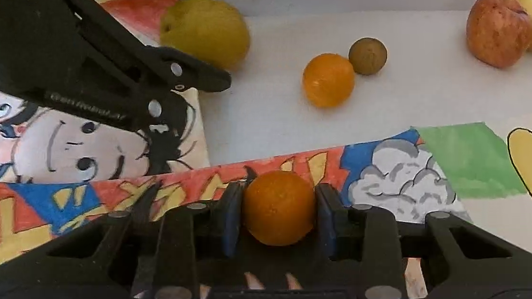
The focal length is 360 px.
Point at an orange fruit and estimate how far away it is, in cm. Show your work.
Position in the image: (278, 203)
Edges: (277, 246), (280, 171)
Span in pixels = sqrt((280 - 277)^2 + (246 - 171)^2) = 75 px
Actual span ≈ 2.9 cm
Depth = focal length * actual span / span in pixels = 360 * 2.9 / 75 = 13.9 cm
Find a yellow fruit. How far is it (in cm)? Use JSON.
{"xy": [204, 27], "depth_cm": 18.8}
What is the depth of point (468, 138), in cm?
21.6
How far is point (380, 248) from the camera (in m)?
0.074
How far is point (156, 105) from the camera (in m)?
0.148
